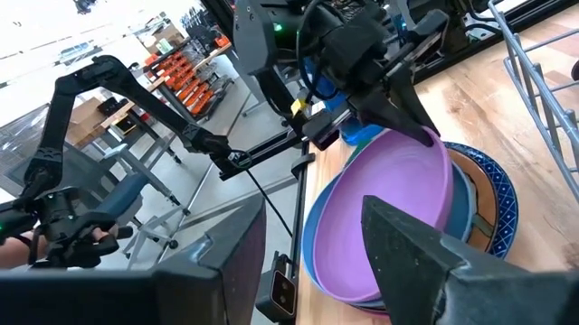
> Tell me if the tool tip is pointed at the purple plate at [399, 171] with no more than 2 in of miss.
Nope
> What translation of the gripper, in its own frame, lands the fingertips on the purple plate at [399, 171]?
Right by 4.6 in, down by 3.0 in and forward by 8.6 in
